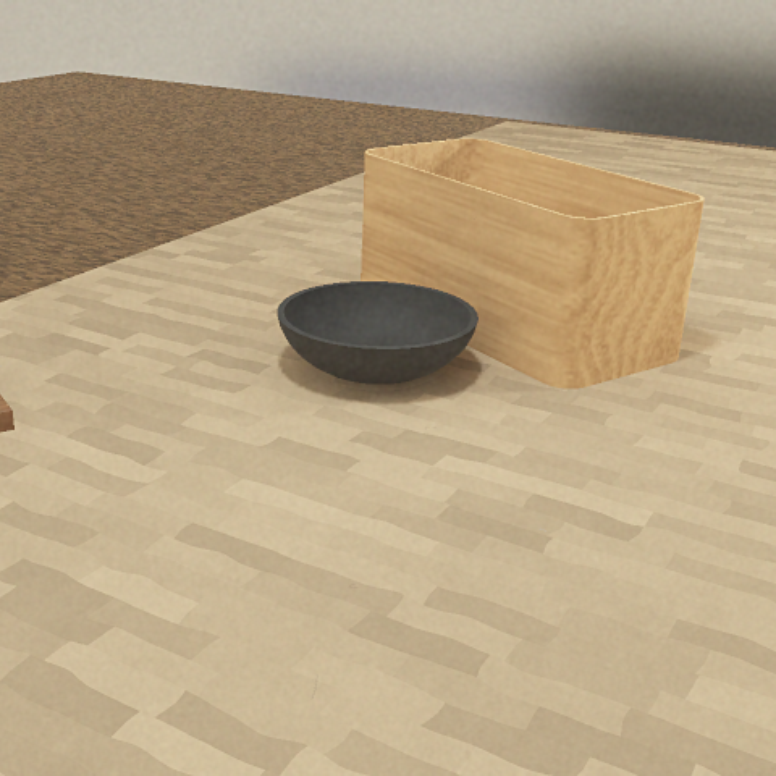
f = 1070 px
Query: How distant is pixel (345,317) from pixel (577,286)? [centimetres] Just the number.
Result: 11.3
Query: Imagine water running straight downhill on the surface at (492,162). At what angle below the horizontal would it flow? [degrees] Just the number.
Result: 90
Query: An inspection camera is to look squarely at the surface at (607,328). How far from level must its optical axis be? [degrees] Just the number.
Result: 0
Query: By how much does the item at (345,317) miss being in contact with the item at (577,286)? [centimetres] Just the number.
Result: 0.9
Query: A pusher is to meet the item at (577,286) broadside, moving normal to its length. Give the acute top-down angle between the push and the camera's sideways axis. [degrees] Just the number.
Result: 37
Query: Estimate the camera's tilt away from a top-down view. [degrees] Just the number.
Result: 66
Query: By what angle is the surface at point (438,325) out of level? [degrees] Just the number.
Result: 52
